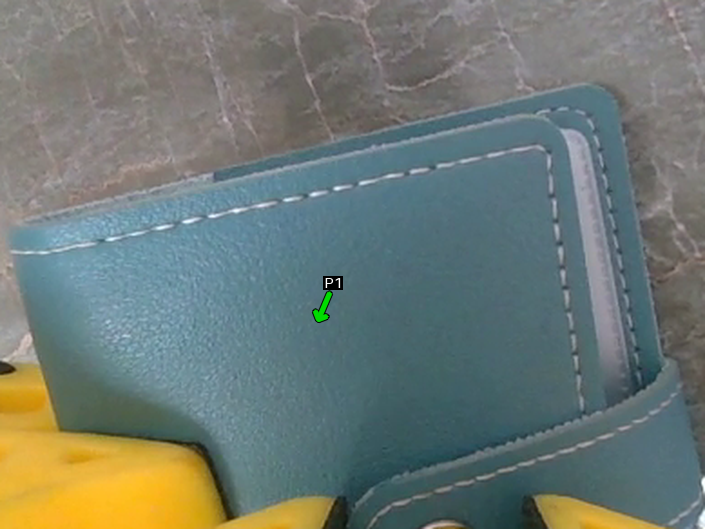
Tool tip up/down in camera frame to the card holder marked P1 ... up
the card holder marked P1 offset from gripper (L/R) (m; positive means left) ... +0.015
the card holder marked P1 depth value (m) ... 0.089
